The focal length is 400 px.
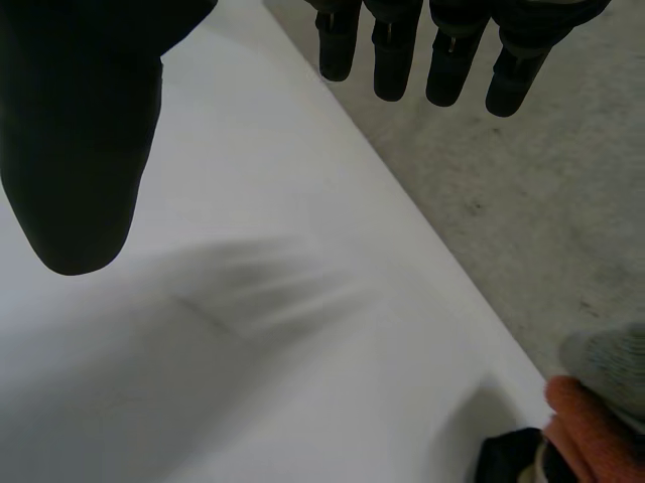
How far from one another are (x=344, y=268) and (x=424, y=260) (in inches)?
8.13

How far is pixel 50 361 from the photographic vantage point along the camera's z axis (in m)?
0.157

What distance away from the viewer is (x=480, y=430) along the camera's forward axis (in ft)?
1.159

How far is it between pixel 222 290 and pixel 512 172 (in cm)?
51.2

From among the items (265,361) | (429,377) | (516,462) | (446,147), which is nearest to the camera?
(265,361)

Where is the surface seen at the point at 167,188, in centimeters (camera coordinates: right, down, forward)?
(-10.1, -3.3, 26.6)

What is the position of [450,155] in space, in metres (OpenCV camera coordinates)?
(0.213, -0.134, 0.641)

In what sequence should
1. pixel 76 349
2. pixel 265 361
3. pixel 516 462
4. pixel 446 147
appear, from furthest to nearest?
pixel 446 147
pixel 516 462
pixel 265 361
pixel 76 349

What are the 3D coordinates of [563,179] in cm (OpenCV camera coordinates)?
(34.7, -8.3, 55.7)

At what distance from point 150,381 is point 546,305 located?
57.6cm

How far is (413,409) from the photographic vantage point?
0.994 feet

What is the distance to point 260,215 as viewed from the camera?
322 millimetres

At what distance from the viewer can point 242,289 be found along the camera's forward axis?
256 mm

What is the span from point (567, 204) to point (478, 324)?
0.217 m

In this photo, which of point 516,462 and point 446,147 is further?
point 446,147

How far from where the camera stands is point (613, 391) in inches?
8.45

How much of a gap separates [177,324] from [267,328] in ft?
0.200

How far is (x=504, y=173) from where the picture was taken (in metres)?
0.600

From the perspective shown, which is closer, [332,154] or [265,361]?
[265,361]

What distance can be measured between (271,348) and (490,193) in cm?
49.2

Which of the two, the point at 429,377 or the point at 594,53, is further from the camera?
the point at 594,53

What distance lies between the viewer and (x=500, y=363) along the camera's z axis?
1.622 ft

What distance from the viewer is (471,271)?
0.636 metres
